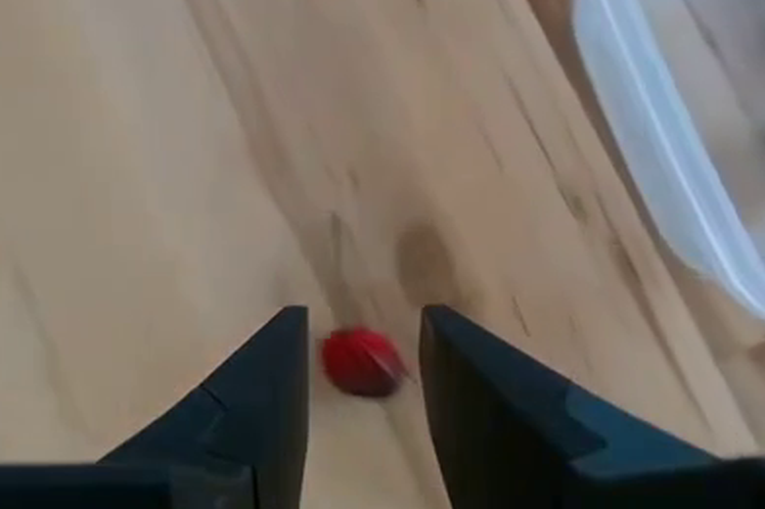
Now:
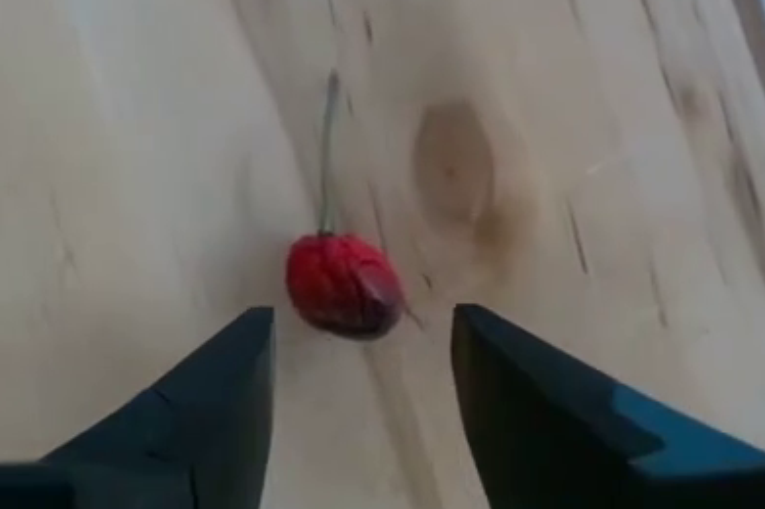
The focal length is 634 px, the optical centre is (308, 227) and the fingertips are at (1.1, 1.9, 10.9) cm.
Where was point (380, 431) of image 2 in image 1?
[400, 462]
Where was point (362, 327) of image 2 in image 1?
[380, 393]
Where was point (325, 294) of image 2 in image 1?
[352, 372]
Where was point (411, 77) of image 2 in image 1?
[389, 210]
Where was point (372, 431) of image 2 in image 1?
[395, 462]
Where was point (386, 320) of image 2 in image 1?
[395, 386]
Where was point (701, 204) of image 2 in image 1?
[597, 276]
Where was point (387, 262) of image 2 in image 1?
[390, 343]
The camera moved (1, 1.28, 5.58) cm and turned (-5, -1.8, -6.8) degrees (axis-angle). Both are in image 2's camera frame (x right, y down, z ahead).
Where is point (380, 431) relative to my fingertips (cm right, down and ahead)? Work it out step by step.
Same point in image 1: (400, 462)
Lens distortion: small
Corrected for the turn = (400, 462) rotated by (5, 1.8, 6.8) degrees = (393, 412)
Disparity in y = 412 - 431 = -19 px
Pixels from centre = 412 - 227 = 185 px
Depth = (focal length × move down - pixels from centre × move ahead) / disparity = (634 × 1.28 - 185 × 5.58) / (-19) = (811.52 - 1032.3) / (-19) = -220.78 / (-19) = 11.6 cm
Right of the camera = (x - centre x) × depth / focal length = (380 - 308) × 11.6 / 634 = 1.3 cm
Down from the camera = (y - centre y) × depth / focal length = (431 - 227) × 11.6 / 634 = 3.7 cm
From the fingertips = (right, down, depth) - fingertips = (1.3, 3.7, 11.6) - (1.1, 1.9, 10.9) = (0.2, 1.8, 0.7) cm
Would the fingertips close on that exact spot? no
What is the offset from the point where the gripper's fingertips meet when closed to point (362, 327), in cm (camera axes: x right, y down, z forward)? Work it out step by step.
Same point in image 1: (380, 393)
Lens distortion: small
Corrected for the turn = (380, 393) rotated by (5, 1.8, 6.8) degrees = (382, 344)
Disparity in x = 382 - 362 = 20 px
Pixels from centre = 382 - 308 = 74 px
Depth = (focal length × move right - pixels from centre × move ahead) / disparity = (634 × 1 - 74 × 5.58) / 20 = (634 - 412.92) / 20 = 221.08 / 20 = 11.1 cm
Right of the camera = (x - centre x) × depth / focal length = (362 - 308) × 11.1 / 634 = 0.9 cm
Down from the camera = (y - centre y) × depth / focal length = (327 - 227) × 11.1 / 634 = 1.8 cm
From the fingertips = (right, down, depth) - fingertips = (0.9, 1.8, 11.1) - (1.1, 1.9, 10.9) = (-0.2, -0.1, 0.2) cm
Would the fingertips close on that exact spot? yes
